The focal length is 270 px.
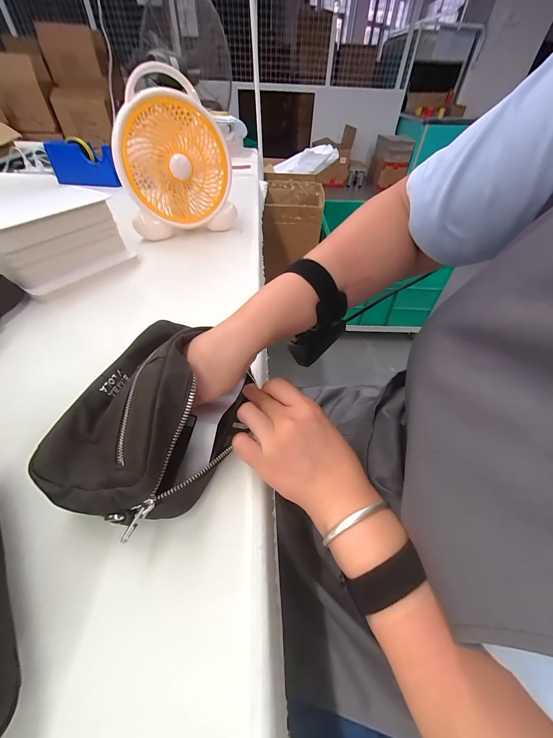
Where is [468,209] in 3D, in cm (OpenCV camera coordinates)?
(15.1, -12.5, 21.4)

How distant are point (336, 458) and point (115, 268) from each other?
49.3cm

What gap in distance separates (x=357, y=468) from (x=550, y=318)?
0.519 feet

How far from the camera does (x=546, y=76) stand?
167 millimetres

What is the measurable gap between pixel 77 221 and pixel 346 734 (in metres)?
0.72

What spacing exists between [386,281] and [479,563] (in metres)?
0.23

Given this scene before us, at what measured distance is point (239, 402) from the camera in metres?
0.30

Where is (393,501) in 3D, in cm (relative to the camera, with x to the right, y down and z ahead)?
(10.9, 12.2, 25.3)

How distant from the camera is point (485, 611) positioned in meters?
0.12

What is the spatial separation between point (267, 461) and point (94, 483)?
0.13 meters

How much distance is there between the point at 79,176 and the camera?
86.3cm

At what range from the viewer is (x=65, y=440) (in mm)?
215

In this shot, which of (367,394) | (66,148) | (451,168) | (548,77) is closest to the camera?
(548,77)

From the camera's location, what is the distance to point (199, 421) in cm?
26.3

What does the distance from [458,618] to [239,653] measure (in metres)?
0.13

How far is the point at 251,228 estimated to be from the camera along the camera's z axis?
2.252ft

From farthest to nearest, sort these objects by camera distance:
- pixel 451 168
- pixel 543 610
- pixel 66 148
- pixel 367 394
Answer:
pixel 66 148 → pixel 367 394 → pixel 451 168 → pixel 543 610

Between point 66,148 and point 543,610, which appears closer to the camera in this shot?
point 543,610

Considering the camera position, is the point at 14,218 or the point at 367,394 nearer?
the point at 367,394

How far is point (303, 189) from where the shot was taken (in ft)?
4.58

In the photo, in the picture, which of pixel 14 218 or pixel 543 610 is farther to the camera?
pixel 14 218

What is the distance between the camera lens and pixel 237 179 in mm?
1051

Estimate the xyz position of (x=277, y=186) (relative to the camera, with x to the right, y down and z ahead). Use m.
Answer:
(0.003, -0.927, 1.385)
